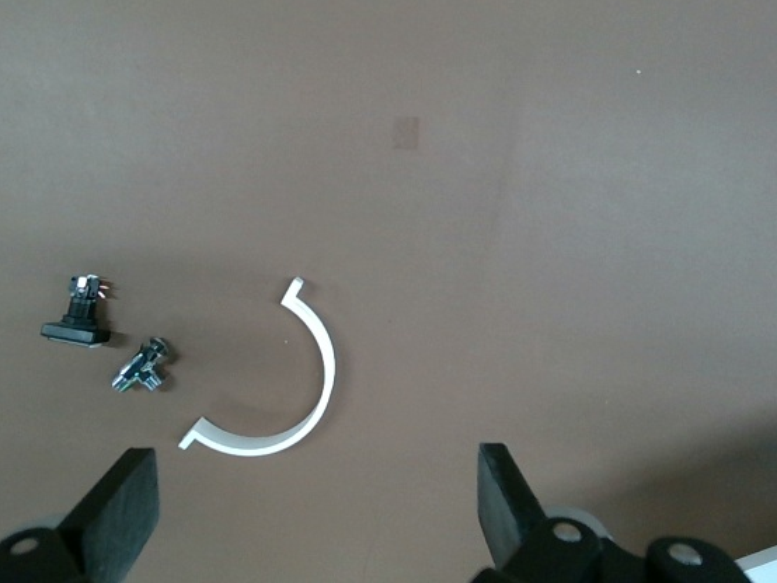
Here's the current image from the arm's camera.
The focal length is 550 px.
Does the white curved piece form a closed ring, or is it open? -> The white curved piece is open, with a gap between its two ends.
The small metal fitting located at (145, 367): left or right of the hand? Tell me briefly. -> Left, no doubt.
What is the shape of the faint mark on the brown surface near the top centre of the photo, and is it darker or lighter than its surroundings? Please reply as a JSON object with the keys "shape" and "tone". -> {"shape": "square", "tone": "darker"}
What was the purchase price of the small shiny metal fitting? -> The price of the shiny metal fitting cannot be determined from the photo.
